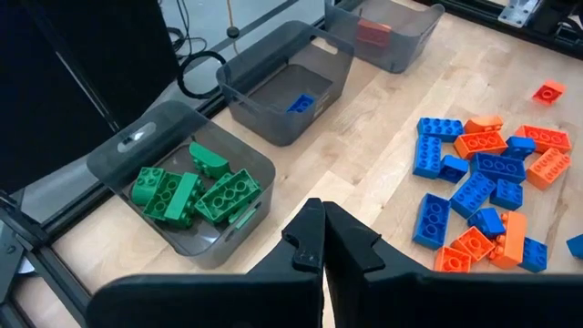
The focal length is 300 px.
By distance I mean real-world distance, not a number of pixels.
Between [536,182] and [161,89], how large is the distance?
1.666 m

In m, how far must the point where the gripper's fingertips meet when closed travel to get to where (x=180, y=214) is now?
0.287

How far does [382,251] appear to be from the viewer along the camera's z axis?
0.223 ft

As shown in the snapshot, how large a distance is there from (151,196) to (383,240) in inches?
14.68

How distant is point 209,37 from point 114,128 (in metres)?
0.971

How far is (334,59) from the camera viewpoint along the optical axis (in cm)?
50.7

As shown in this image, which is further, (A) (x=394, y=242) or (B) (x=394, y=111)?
(B) (x=394, y=111)

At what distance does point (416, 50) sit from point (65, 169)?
1.584m

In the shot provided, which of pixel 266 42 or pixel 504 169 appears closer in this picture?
pixel 504 169

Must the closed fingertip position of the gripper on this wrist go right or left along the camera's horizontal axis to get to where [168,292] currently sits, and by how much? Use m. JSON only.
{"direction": "left", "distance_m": 0.025}

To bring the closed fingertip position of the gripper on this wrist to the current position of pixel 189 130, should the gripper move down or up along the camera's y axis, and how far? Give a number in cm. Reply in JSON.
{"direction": "up", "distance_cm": 7.2}

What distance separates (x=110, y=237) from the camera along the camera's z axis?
0.370 m

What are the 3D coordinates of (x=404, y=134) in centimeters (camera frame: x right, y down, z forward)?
(17.8, -5.2, 47.3)

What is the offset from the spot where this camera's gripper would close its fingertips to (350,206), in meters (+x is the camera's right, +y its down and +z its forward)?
(0.066, 0.034, 0.290)

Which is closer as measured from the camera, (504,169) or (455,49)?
(504,169)

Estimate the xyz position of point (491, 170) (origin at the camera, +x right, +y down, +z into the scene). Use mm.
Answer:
(280, 6, 415)

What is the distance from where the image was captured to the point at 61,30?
1054 mm

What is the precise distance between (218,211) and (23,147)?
1.331m

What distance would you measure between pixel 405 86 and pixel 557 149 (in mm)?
246

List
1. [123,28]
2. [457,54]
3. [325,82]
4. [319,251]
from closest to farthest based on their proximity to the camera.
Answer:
[319,251]
[325,82]
[457,54]
[123,28]

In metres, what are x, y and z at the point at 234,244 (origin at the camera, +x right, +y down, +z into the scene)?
(-0.069, 0.091, 0.344)

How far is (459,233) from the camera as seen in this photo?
38.0 cm

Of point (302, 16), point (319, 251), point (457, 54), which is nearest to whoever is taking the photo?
point (319, 251)

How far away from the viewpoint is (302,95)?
1.565 feet

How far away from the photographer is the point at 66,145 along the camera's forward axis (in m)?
1.319

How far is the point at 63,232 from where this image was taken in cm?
36.8

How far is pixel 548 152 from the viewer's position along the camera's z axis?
1.406 ft
